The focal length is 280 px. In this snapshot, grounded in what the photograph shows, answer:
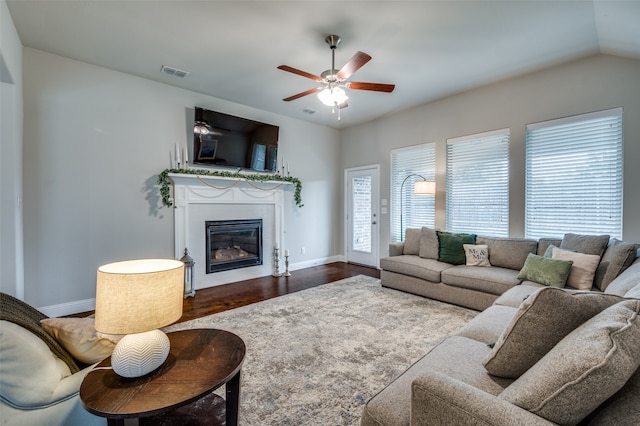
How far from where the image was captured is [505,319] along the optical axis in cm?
200

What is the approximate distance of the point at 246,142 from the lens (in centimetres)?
473

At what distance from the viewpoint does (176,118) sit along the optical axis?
416cm

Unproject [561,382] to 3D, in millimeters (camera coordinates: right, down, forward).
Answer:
(690, 485, 801)

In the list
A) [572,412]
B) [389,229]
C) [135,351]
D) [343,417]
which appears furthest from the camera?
[389,229]

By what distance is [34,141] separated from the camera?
3.14 meters

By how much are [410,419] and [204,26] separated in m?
3.40

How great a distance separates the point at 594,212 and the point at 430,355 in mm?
3316

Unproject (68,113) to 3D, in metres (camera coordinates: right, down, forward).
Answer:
(-3.00, -1.19, 3.34)

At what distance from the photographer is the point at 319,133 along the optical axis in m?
6.05

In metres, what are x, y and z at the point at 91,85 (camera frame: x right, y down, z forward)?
(-2.84, -1.58, 3.48)

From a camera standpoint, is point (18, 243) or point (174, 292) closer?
point (174, 292)

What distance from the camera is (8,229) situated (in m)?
2.57

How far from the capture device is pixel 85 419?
111 cm

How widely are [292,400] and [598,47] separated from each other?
15.3 ft

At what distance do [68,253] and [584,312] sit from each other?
182 inches

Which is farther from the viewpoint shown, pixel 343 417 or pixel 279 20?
pixel 279 20

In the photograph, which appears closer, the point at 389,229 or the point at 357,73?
the point at 357,73

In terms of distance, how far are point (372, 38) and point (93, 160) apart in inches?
142

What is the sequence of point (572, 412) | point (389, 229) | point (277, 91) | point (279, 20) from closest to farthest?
point (572, 412)
point (279, 20)
point (277, 91)
point (389, 229)

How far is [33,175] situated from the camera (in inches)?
124

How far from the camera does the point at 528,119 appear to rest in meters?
3.81

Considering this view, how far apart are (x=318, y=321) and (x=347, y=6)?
3.06 m
